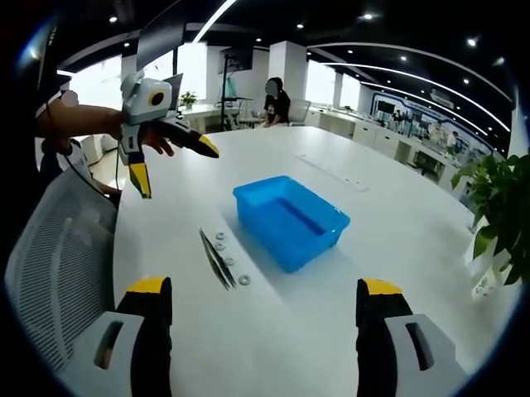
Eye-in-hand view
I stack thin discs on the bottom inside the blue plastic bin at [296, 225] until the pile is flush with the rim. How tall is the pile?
2.0 in
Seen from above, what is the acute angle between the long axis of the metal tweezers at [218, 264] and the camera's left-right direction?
59°
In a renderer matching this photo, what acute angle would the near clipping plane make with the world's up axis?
34°
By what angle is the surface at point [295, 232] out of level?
0°
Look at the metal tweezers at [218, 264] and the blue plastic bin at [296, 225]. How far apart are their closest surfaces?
2.3 in
